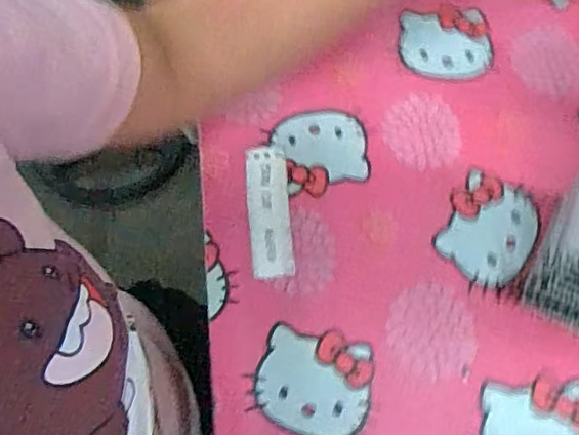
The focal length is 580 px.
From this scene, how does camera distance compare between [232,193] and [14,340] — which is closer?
[14,340]

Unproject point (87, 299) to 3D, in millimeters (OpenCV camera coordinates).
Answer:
(-98, 40, 284)

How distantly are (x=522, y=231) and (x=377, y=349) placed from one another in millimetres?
144

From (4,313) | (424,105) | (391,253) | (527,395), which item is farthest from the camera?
(424,105)

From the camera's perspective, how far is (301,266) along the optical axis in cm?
43.2

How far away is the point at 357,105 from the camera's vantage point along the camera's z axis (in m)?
0.479

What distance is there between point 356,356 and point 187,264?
0.173 metres

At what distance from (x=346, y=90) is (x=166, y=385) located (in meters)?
0.279

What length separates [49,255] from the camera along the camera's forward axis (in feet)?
0.893

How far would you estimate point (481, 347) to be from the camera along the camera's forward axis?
404mm

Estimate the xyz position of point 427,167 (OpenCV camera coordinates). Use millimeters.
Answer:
(110, -39, 459)

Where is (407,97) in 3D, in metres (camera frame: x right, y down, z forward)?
(0.098, -0.099, 0.481)

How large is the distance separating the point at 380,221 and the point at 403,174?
1.74 inches

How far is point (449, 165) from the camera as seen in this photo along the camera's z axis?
0.458 m

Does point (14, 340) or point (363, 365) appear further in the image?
point (363, 365)

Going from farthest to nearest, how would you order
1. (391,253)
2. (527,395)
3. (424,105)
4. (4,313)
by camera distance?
(424,105) > (391,253) > (527,395) > (4,313)

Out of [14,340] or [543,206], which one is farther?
[543,206]

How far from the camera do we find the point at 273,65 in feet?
1.304

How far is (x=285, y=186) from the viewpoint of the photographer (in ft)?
1.501

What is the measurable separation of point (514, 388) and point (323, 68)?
0.293 meters

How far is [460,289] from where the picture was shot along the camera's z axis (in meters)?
0.422

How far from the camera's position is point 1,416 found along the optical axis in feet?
0.775
